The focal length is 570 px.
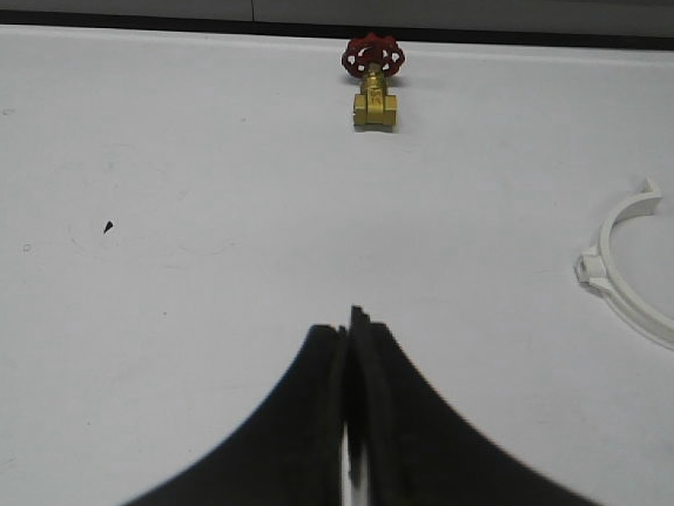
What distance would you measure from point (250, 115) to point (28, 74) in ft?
0.628

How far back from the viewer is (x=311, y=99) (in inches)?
19.21

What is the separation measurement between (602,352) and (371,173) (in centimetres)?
20.2

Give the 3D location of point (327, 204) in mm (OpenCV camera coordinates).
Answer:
(-7, -35, 420)

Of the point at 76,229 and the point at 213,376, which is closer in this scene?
the point at 213,376

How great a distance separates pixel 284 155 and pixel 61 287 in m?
0.182

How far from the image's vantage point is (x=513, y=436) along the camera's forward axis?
32.8 cm

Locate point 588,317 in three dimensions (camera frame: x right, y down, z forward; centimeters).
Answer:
(16.3, 4.2, 37.5)

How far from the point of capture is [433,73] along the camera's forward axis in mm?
516

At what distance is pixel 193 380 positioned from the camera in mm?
339

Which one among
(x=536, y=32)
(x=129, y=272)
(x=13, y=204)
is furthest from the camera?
(x=536, y=32)

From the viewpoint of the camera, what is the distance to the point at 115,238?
1.291ft

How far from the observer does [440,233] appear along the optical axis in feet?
1.345

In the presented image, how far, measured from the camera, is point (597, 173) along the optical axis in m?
0.452

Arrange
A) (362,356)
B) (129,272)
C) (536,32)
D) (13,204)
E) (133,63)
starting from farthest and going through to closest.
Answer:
(536,32), (133,63), (13,204), (129,272), (362,356)

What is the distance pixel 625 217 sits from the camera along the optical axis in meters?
0.421

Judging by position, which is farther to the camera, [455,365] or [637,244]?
[637,244]

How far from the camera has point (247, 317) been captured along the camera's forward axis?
364 millimetres

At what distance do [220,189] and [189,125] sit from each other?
0.245 feet

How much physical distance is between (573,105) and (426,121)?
0.442 feet

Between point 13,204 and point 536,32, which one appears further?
point 536,32

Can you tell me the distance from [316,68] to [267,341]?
0.270m

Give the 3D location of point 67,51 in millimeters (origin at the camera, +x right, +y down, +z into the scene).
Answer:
(-236, -177, 507)
